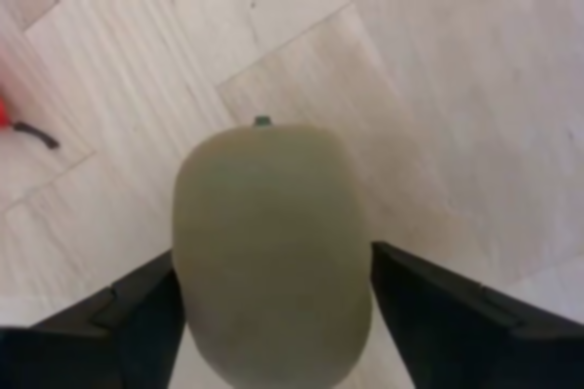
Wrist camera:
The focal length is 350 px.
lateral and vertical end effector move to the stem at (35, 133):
left by 3 inches; up by 1 inch
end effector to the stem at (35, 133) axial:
1 inch
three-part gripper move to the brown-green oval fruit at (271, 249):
left by 0 inches; up by 1 inch; back by 1 inch
